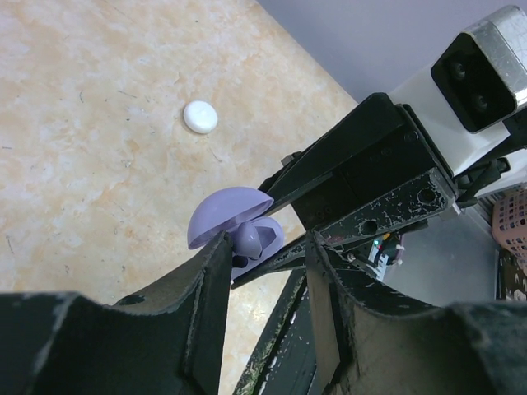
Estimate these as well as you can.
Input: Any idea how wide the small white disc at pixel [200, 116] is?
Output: Edge to edge, the small white disc at pixel [200, 116] spans 1.9 inches.
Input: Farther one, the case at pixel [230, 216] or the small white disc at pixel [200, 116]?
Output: In this photo, of the case at pixel [230, 216] and the small white disc at pixel [200, 116], the more distant one is the small white disc.
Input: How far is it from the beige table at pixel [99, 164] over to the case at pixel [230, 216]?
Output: The Euclidean distance from the beige table at pixel [99, 164] to the case at pixel [230, 216] measures 11.9 inches.
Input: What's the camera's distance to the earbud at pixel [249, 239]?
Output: The distance between the camera and the earbud at pixel [249, 239] comes out to 6.0 inches.
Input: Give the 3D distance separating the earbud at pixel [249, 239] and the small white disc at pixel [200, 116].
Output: The 3D distance between the earbud at pixel [249, 239] and the small white disc at pixel [200, 116] comes to 13.4 inches.
